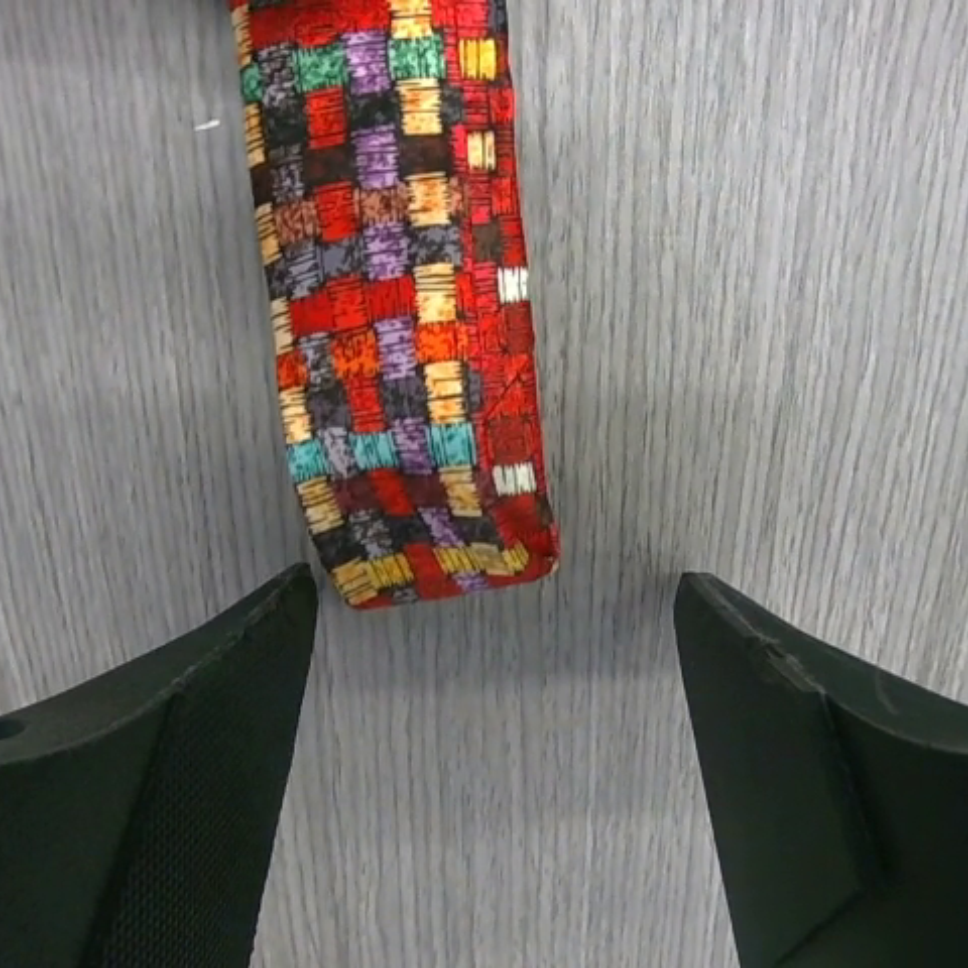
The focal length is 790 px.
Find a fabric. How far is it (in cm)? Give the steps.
Position in the image: (380, 99)
Edges: (270, 307), (527, 277)
Size in the image = sqrt((527 - 270)^2 + (307 - 277)^2) = 259 px
Real size ≈ 4.0 cm
Distance from the camera = focal length * real size / size in the image = 790 * 4.0 / 259 = 12.2 cm
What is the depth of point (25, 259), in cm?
13.3
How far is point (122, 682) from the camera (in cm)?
9.1
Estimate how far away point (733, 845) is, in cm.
11.8
